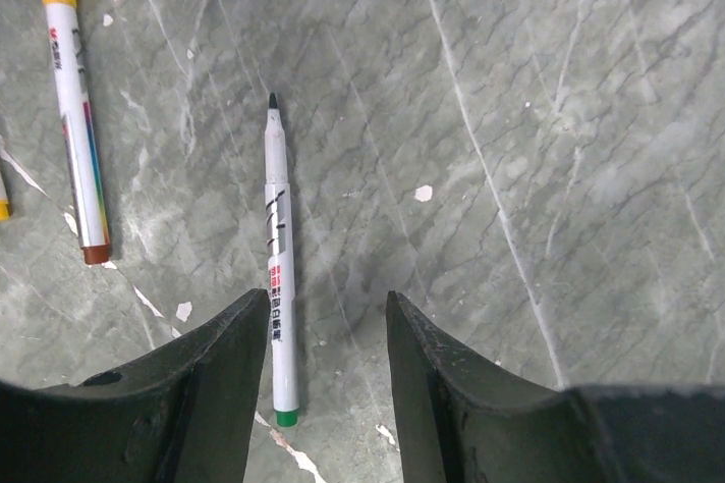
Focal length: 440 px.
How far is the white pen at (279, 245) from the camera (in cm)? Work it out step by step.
Actual span ≈ 13.5 cm
Opposite edges: (274, 95), (287, 426)
Apparent span = sqrt((287 - 274)^2 + (426 - 95)^2) = 331 px
Depth = focal length * actual span / apparent span = 440 * 13.5 / 331 = 17.9 cm
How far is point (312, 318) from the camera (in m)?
0.19
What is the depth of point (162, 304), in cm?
18.6
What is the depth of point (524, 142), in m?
0.18
